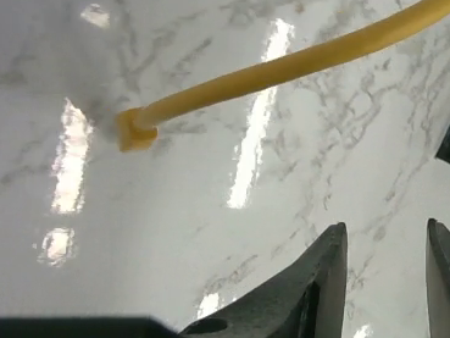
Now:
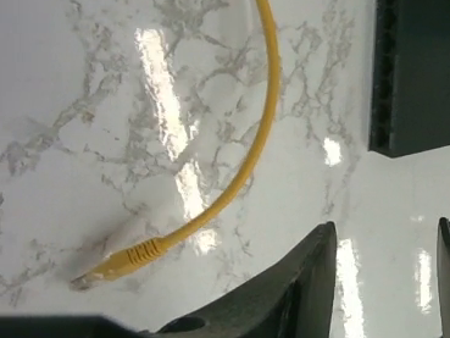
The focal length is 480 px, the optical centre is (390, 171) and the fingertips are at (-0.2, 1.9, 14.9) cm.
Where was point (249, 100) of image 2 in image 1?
[392, 65]
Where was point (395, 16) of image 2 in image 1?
out of view
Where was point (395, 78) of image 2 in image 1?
out of view
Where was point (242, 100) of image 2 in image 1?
[388, 62]
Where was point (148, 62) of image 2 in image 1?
out of view
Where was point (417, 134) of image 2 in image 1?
out of view
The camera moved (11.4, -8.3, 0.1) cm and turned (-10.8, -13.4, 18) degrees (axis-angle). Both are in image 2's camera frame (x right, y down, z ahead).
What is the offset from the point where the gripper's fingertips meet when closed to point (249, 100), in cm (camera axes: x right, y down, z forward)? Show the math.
Match in image 1: (392, 65)
Lens distortion: small
Corrected for the turn = (392, 65) rotated by (10.8, 13.4, -18) degrees = (457, -51)
Parallax in x = 457 − 249 = 208 px
Pixels from centre = 457 − 390 = 67 px
Depth = (focal length × move right − pixels from centre × move ahead) ÷ parallax = (480 × 11.4 − 67 × 0.1) ÷ 208 = (5472 − 6.7) ÷ 208 = 5465.3 ÷ 208 = 26.3 cm
Right of the camera = (x − centre x) × depth ÷ focal length = (249 − 390) × 26.3 ÷ 480 = -7.7 cm
Down from the camera = (y − centre y) × depth ÷ focal length = (100 − 171) × 26.3 ÷ 480 = -3.9 cm
From the fingertips = (right, down, depth) − fingertips = (-7.7, -3.9, 26.3) − (-0.2, 1.9, 14.9) = (-7.5, -5.8, 11.4) cm
Between the fingers? no
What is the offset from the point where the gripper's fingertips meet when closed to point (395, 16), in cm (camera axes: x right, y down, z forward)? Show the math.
Match in image 1: out of view, so can't triangulate
Depth by eye ≈ 29.7 cm
Right of the camera = (x − centre x) × depth ÷ focal length = (395 − 390) × 29.7 ÷ 480 = 0.3 cm
Down from the camera = (y − centre y) × depth ÷ focal length = (16 − 171) × 29.7 ÷ 480 = -9.6 cm
From the fingertips = (right, down, depth) − fingertips = (0.3, -9.6, 29.7) − (-0.2, 1.9, 14.9) = (0.5, -11.5, 14.8) cm
Between the fingers? no
